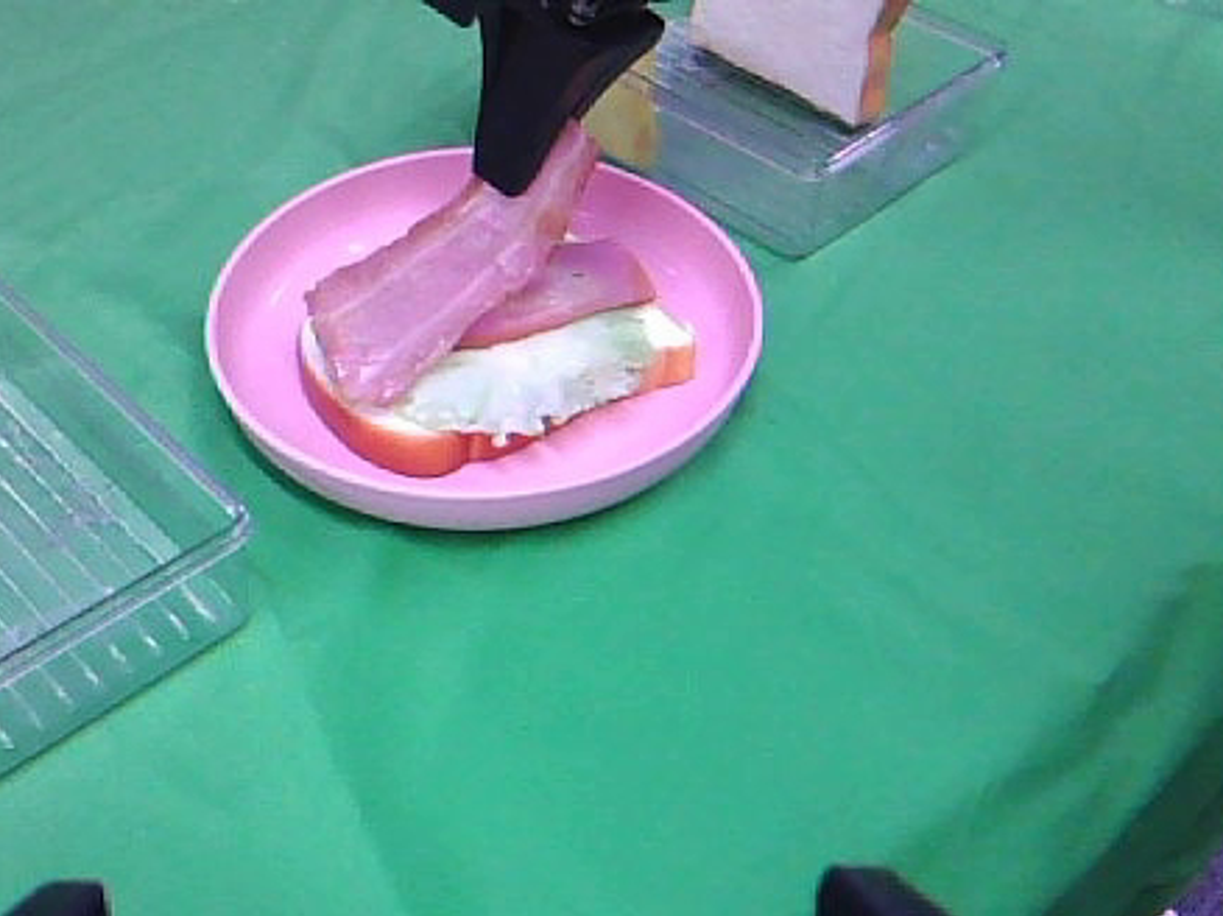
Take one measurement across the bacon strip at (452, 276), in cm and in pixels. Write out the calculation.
Real size: about 11.3 cm
Opposite edges: (327, 361), (579, 191)
Apparent size = sqrt((579 - 327)^2 + (361 - 191)^2) = 304 px
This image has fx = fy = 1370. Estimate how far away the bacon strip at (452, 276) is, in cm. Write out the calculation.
Depth = focal length * real size / apparent size = 1370 * 11.3 / 304 = 50.9 cm
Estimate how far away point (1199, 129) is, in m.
0.640
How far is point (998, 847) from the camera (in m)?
0.427
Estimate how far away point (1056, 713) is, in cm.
44.1
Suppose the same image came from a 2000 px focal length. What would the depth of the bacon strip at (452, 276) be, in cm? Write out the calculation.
Depth = focal length * real size / apparent size = 2000 * 11.3 / 304 = 74.3 cm
